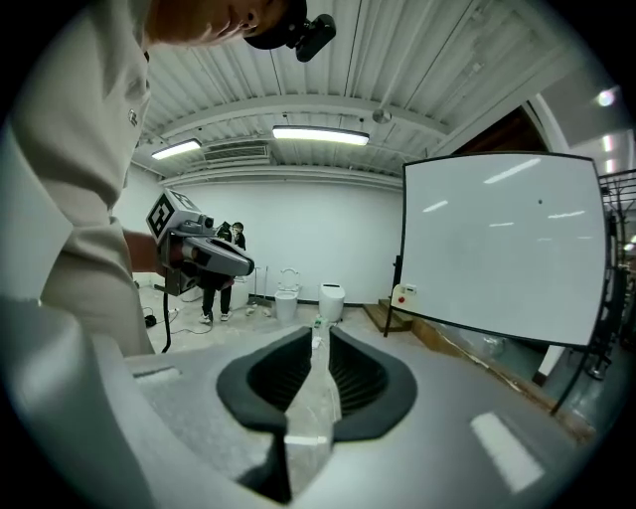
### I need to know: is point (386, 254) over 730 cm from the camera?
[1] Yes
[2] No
2

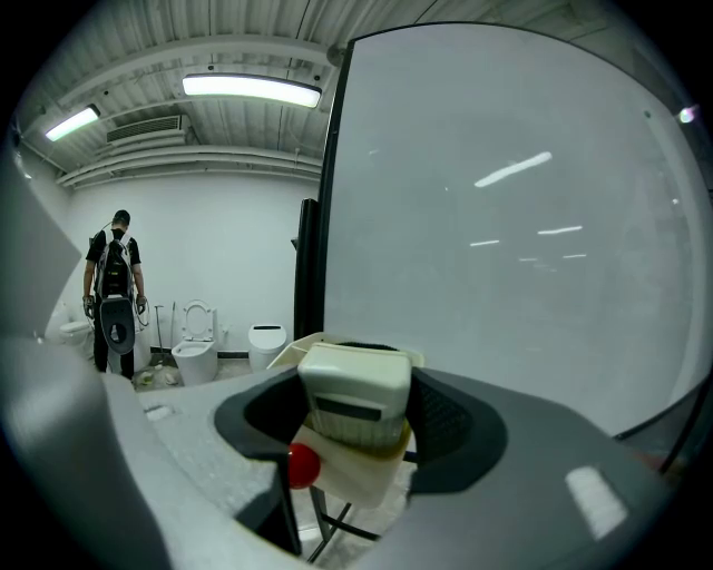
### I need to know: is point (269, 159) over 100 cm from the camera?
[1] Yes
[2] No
1

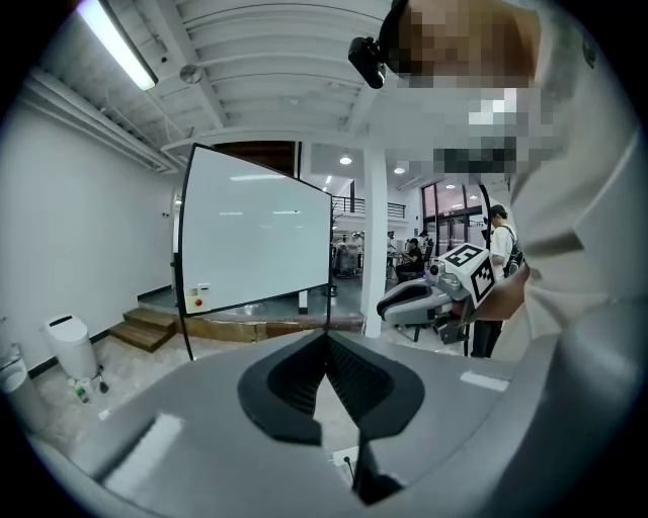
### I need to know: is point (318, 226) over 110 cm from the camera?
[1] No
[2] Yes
2

